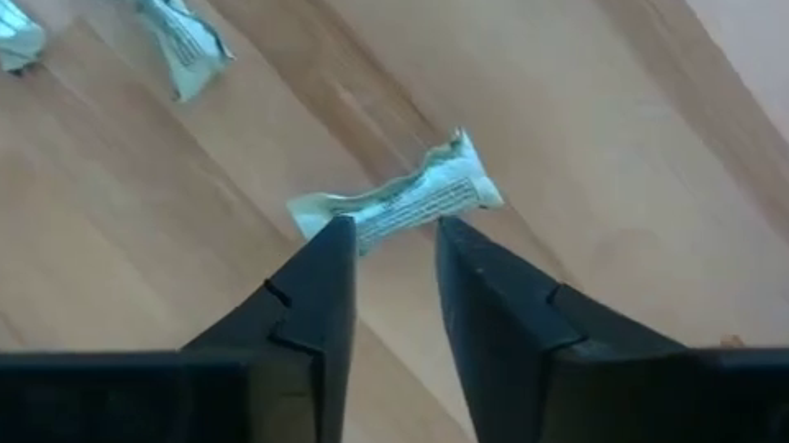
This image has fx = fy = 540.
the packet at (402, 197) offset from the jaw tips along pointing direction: 0.041m
